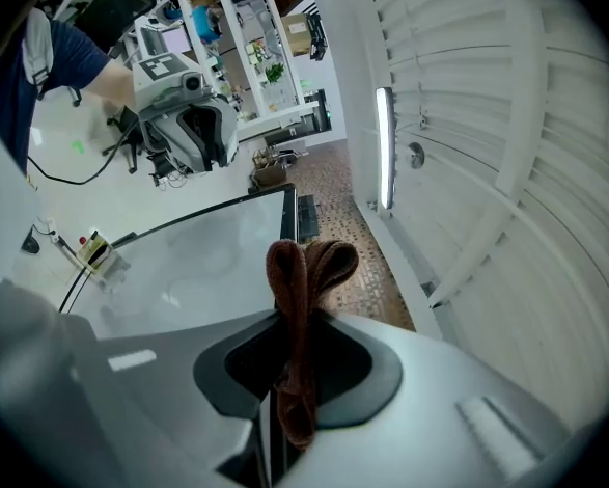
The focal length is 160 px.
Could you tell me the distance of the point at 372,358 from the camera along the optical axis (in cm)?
5.7

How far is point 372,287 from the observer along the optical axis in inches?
81.08

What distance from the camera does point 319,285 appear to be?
102 millimetres

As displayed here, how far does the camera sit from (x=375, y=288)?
6.694 feet

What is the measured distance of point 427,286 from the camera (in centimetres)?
171.8

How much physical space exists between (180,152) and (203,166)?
32 mm

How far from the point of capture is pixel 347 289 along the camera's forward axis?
2148 millimetres

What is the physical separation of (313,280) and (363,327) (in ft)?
0.13

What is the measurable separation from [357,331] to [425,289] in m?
2.32

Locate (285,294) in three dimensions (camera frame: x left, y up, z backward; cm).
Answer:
(1.2, -3.2, -9.7)

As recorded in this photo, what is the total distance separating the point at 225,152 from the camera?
0.392 feet

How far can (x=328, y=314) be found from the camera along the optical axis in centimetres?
9.2

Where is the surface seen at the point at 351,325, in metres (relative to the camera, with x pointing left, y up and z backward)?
(-0.025, -0.044, -0.078)

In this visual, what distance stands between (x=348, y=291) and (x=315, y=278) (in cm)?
220.9

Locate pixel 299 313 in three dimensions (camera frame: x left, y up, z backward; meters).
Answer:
(0.003, -0.043, -0.094)

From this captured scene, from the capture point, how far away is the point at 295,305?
0.10 metres
